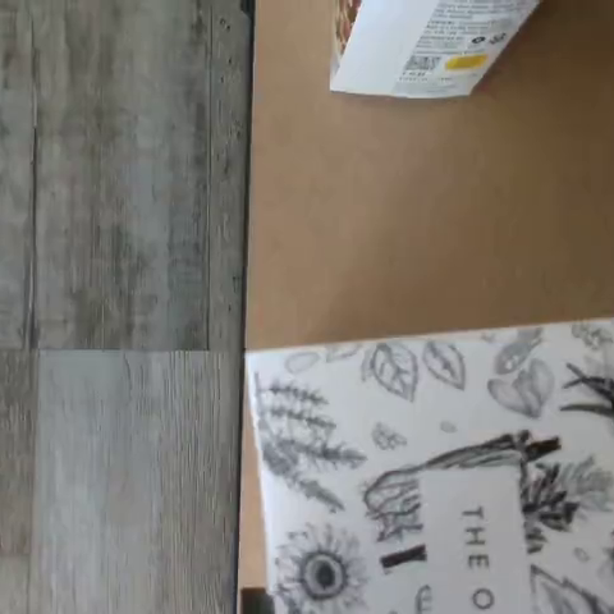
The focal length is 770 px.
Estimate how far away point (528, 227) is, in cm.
31.4
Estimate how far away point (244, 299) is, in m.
0.383
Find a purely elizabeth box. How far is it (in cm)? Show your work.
Position in the image: (398, 47)
Edges: (333, 49), (503, 49)
Apparent span = 503 − 333 = 170 px
Actual span ≈ 6.1 cm
Distance = focal length × actual span / apparent span = 770 × 6.1 / 170 = 27.6 cm
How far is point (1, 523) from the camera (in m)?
0.365
